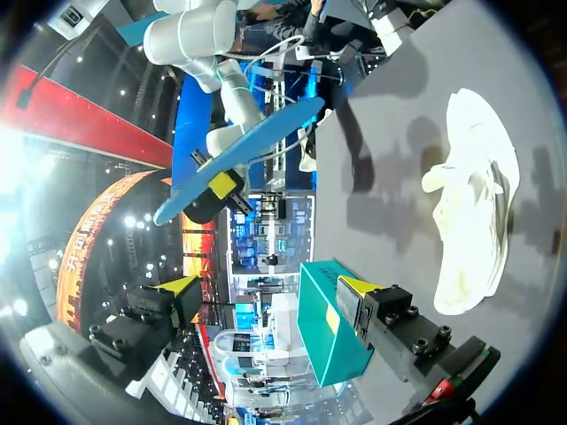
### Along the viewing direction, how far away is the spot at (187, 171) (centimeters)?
218.7 cm

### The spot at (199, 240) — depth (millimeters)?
6003 mm

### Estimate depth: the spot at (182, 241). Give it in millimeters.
5884 mm

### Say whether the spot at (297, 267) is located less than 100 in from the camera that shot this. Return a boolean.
false

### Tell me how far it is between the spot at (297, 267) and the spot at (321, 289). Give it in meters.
5.095 m

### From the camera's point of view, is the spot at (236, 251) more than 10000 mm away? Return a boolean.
false

